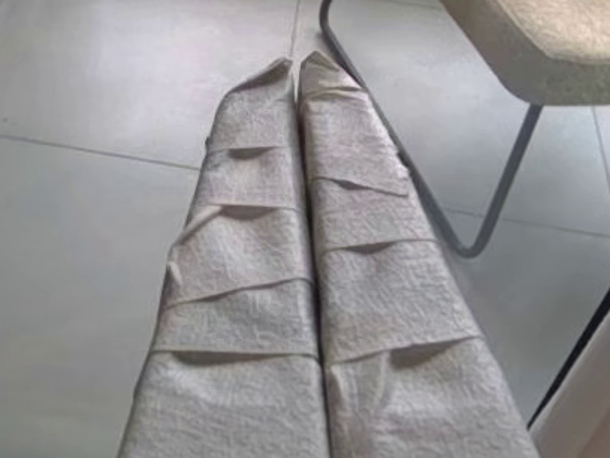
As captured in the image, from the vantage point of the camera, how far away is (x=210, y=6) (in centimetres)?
181.1

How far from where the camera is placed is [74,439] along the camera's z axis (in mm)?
1252

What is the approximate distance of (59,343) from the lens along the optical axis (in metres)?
1.330

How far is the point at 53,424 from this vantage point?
1258 mm

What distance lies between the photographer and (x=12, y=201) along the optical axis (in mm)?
1462
